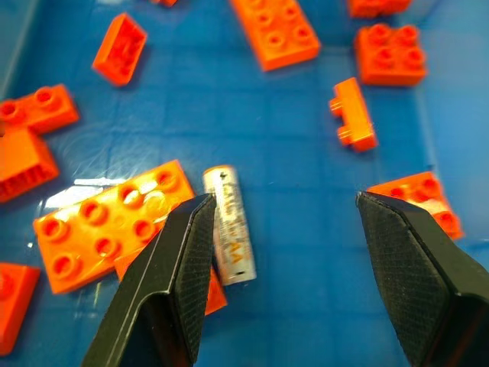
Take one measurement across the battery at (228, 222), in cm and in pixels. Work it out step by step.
Actual size ≈ 5.0 cm
Edges: (218, 166), (239, 282)
Apparent size = √((239 - 218)² + (282 - 166)²) = 118 px
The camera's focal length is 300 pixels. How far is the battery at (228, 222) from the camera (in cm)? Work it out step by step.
Depth = focal length · actual size / apparent size = 300 · 5.0 / 118 = 12.7 cm
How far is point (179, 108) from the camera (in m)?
0.154
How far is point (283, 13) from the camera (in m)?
0.165
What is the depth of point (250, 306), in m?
0.124
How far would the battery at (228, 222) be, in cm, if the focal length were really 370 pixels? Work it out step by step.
Depth = focal length · actual size / apparent size = 370 · 5.0 / 118 = 15.7 cm
